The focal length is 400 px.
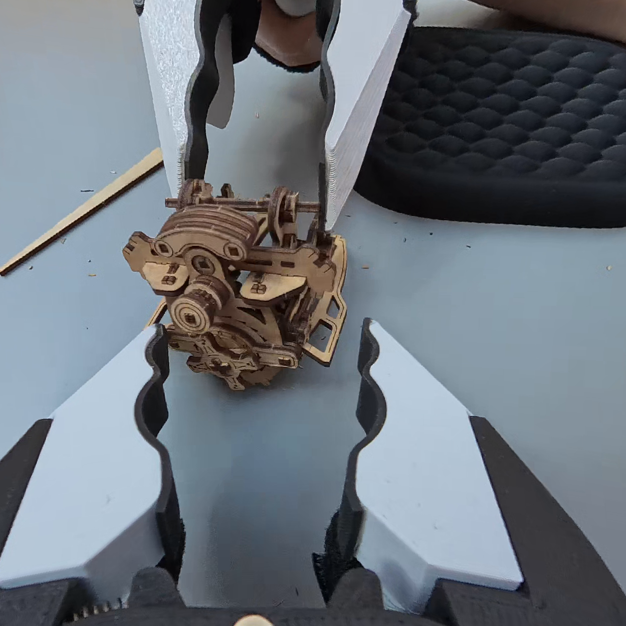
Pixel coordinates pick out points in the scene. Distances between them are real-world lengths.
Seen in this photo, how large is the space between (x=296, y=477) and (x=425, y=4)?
1.052 feet

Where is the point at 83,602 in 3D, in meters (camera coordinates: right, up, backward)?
(-0.036, -0.046, -0.054)

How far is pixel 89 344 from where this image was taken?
166mm

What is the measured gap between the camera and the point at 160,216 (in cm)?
20.2

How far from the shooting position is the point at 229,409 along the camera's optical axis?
161 millimetres

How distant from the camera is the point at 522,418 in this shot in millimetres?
179

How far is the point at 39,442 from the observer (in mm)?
75

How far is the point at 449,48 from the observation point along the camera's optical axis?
25.6 cm

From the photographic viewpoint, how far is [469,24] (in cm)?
30.5

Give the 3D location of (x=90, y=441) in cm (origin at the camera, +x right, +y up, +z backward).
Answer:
(-4.7, -2.7, -7.7)

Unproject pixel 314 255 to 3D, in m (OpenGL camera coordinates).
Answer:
(-0.001, 0.015, -0.119)

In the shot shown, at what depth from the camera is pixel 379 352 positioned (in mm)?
115

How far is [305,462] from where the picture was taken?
0.16 m
